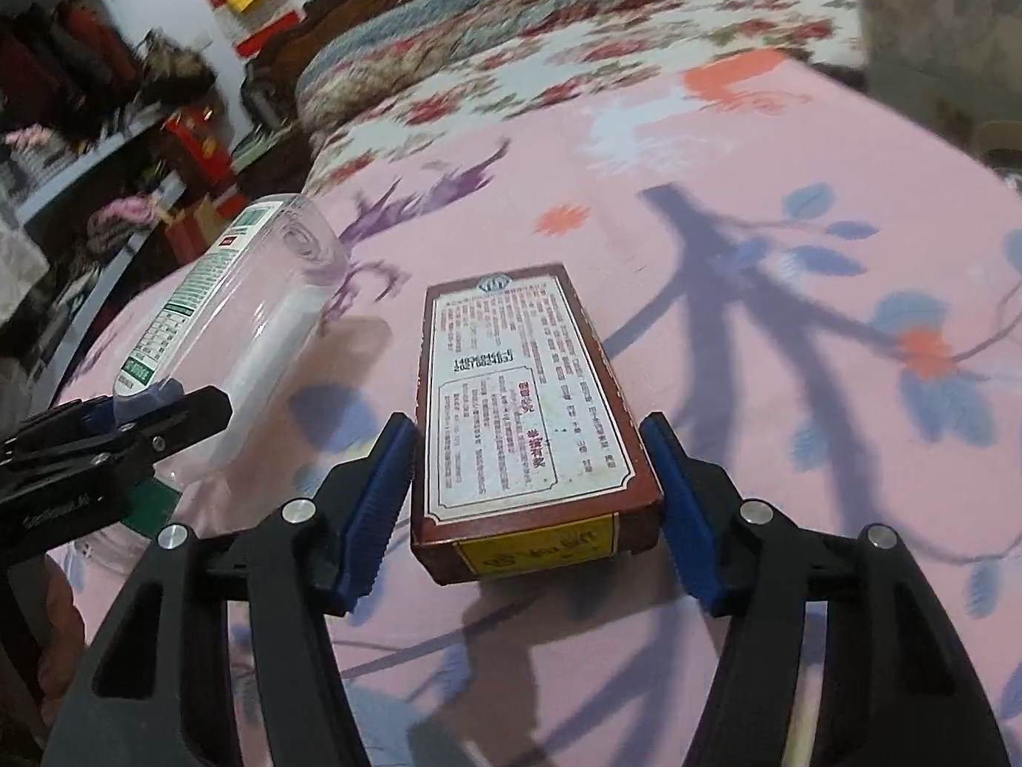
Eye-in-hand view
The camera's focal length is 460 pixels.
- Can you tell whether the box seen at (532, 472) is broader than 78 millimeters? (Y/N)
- N
